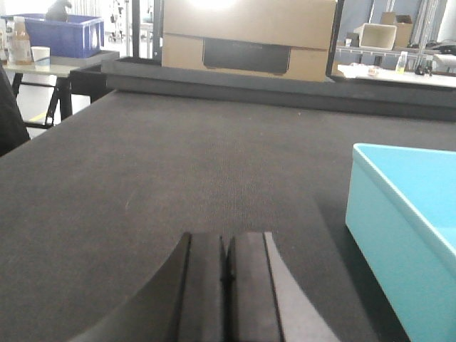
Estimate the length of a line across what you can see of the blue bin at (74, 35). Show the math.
True size ≈ 34.1 cm
Edges: (29, 34), (103, 37)
Apparent size = √((103 - 29)² + (37 - 34)²) = 74 px
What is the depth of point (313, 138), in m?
0.743
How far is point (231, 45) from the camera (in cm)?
94.4
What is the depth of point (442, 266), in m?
0.240
